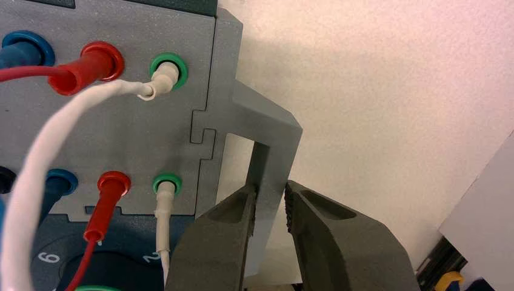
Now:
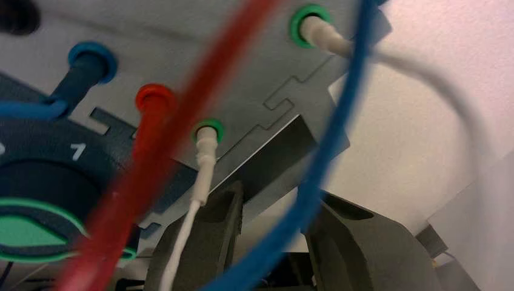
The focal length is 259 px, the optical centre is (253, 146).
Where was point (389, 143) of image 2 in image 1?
[355, 162]
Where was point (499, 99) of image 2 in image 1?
[451, 97]
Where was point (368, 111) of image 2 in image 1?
[318, 137]
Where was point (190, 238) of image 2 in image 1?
on the gripper
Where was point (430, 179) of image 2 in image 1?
[419, 186]
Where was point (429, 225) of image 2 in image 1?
[443, 237]
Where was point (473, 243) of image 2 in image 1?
[489, 248]
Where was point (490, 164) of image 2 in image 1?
[481, 159]
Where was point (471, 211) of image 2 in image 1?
[479, 212]
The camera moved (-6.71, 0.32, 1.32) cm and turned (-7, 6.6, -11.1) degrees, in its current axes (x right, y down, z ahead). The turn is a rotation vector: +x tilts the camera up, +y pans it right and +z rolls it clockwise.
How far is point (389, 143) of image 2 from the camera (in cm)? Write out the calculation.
Match in image 1: (355, 162)
Lens distortion: small
With the camera's turn undone = (355, 162) rotated by (7, -6.6, 11.1) degrees = (320, 146)
Parallax in x = 320 − 389 = -69 px
Pixels from centre = 320 − 253 = 67 px
Depth = (focal length × move right − pixels from centre × move ahead) / parallax = (259 × (-6.71) − 67 × 1.32) / (-69) = (-1737.89 − 88.44) / (-69) = -1826.33 / (-69) = 26.5 cm
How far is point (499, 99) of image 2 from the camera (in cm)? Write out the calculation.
Match in image 1: (451, 97)
Lens distortion: small
With the camera's turn undone = (451, 97) rotated by (7, -6.6, 11.1) degrees = (419, 103)
Parallax in x = 419 − 499 = -80 px
Pixels from centre = 419 − 253 = 166 px
Depth = (focal length × move right − pixels from centre × move ahead) / parallax = (259 × (-6.71) − 166 × 1.32) / (-80) = (-1737.89 − 219.12) / (-80) = -1957.01 / (-80) = 24.5 cm
